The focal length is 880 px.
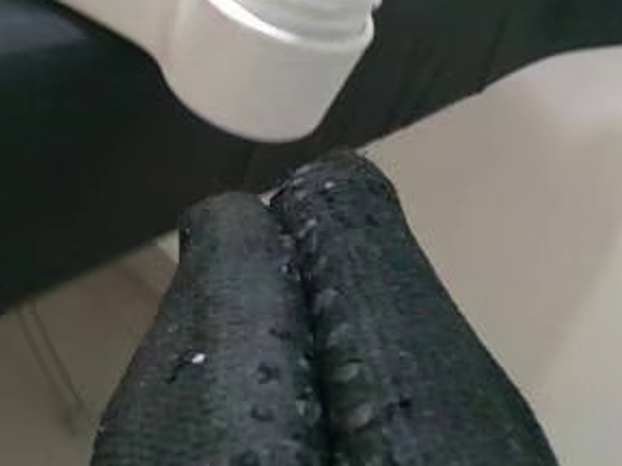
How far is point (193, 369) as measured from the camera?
0.215ft

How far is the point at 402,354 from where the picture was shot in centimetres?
6.6

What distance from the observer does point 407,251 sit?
79 mm

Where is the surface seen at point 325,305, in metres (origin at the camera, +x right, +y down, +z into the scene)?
(0.001, 0.006, 0.072)

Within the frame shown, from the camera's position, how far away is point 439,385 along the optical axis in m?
0.06

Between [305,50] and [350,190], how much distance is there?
19.1 cm

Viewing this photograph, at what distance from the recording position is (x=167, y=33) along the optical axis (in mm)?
286

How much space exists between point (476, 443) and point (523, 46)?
56.3 cm

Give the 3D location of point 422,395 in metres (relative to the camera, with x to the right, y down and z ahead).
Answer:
(0.007, 0.011, 0.063)

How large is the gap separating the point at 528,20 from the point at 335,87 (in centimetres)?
32.6

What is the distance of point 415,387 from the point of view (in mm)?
64

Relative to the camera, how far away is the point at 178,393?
64 millimetres

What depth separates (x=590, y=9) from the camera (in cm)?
65.4

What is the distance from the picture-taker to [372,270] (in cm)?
7.4

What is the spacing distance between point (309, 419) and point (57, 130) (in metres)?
0.23

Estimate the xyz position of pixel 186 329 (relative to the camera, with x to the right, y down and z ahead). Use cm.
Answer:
(-1.0, 0.7, 7.0)
